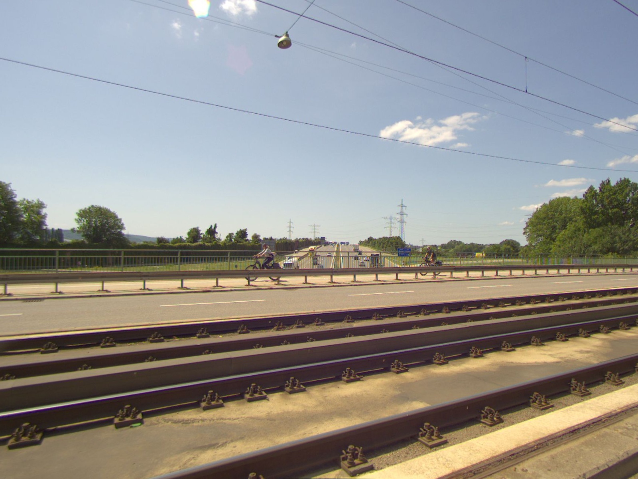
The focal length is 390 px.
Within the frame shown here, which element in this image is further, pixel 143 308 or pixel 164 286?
pixel 164 286

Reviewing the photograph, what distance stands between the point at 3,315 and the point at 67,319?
1.74m

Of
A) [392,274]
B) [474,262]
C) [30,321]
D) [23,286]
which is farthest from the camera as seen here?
[474,262]

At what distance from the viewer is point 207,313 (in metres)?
9.06

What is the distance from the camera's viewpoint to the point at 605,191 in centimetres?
4857

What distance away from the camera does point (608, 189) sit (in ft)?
158

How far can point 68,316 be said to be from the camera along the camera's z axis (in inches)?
339

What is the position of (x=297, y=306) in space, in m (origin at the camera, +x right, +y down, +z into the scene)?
(-0.55, 1.67, 10.17)

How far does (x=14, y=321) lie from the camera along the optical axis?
7.94m

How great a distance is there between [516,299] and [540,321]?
352 centimetres

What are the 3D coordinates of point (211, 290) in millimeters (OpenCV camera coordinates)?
(-3924, 1801, 14474)

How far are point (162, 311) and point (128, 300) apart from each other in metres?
2.98

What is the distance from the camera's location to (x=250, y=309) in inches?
383

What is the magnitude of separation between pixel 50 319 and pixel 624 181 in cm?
5911

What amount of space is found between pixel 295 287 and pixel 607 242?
4606 cm

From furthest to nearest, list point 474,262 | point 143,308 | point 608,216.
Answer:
point 608,216
point 474,262
point 143,308

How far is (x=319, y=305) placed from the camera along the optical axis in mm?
10403

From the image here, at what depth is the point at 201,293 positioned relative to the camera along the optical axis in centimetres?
1359

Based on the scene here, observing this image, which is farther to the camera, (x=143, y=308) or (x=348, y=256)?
(x=348, y=256)

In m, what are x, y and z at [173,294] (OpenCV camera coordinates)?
(-4.80, 1.74, 13.04)

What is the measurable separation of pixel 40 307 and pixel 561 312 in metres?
12.1

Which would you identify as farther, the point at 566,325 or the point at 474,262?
the point at 474,262

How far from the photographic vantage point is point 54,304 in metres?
10.8
